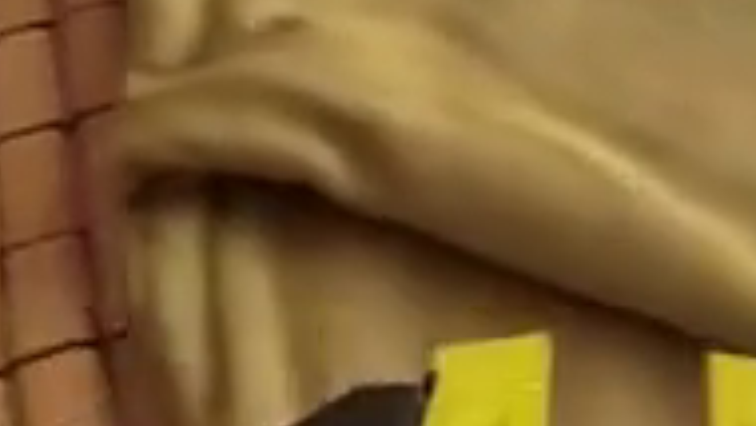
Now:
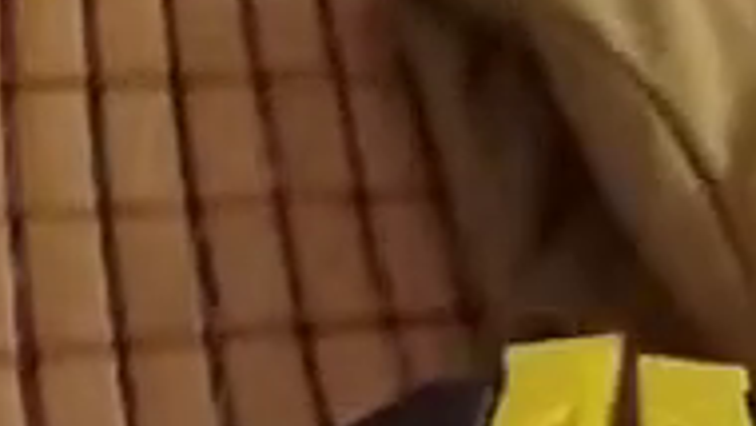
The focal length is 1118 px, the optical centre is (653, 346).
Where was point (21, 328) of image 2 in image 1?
out of view
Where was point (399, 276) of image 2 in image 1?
out of view
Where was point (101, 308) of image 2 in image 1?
out of view
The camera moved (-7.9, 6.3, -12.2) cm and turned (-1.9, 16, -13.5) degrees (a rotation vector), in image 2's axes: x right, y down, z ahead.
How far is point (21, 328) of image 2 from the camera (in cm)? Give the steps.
Same point in image 1: out of view, so can't triangulate
Depth by eye ~ 24.8 cm
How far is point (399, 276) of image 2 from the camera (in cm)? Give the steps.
Same point in image 1: out of view, so can't triangulate
Depth by eye ~ 29.7 cm
